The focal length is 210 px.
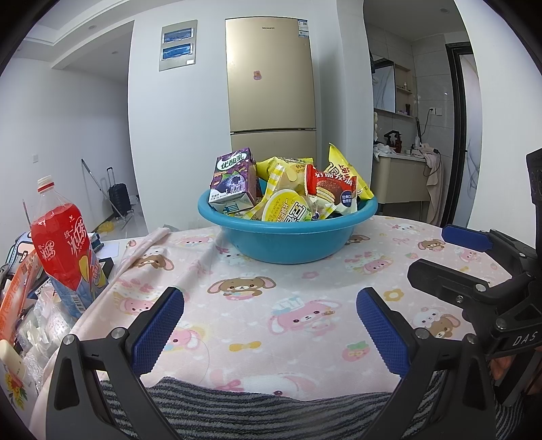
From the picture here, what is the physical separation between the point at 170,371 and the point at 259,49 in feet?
4.685

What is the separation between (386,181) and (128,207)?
11.451ft

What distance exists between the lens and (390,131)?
1.584 metres

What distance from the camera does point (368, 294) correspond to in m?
0.096

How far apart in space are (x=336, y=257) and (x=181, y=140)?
1.662 meters

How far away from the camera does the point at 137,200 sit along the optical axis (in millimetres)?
3310

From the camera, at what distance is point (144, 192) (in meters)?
1.659

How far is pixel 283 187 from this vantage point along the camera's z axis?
0.283 meters

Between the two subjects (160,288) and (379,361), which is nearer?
(379,361)

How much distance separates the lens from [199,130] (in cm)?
152.5

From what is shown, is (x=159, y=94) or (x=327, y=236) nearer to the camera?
(x=327, y=236)

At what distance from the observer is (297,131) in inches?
45.99

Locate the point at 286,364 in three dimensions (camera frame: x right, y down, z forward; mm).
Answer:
(16, 141, 180)

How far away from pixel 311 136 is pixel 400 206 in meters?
1.552

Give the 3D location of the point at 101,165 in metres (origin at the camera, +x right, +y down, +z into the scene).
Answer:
(-2.597, -0.968, 2.297)

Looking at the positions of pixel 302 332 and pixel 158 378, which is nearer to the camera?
pixel 158 378

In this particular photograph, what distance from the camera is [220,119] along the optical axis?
1517mm

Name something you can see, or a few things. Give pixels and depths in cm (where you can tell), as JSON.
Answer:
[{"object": "round yellow-lidded cup", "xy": [286, 210], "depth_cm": 27.8}, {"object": "purple drink carton", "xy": [234, 179], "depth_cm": 31.2}, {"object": "round blue plastic basin", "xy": [288, 240], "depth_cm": 29.0}, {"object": "red chocolate-pie packet", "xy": [330, 191], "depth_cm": 31.8}, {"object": "white cap", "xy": [45, 182]}, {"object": "grey-and-white striped knitted fabric", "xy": [257, 406], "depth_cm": 12.5}]
